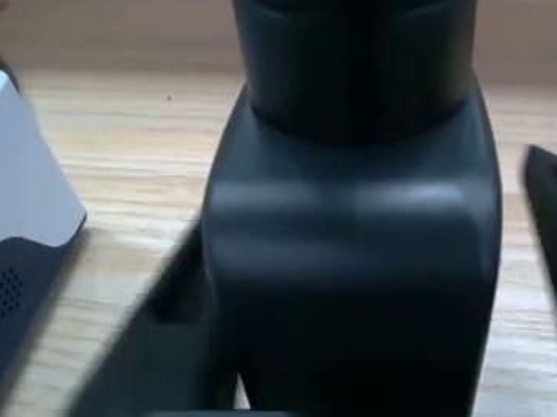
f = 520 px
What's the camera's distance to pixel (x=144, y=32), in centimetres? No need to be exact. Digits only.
38

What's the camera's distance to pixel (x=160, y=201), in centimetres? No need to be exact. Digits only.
24

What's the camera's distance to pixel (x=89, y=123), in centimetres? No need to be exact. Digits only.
30

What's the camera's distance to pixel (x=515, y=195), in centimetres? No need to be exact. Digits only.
20

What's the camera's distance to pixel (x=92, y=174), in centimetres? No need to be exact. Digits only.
26

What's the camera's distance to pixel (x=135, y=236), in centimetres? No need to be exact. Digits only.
22

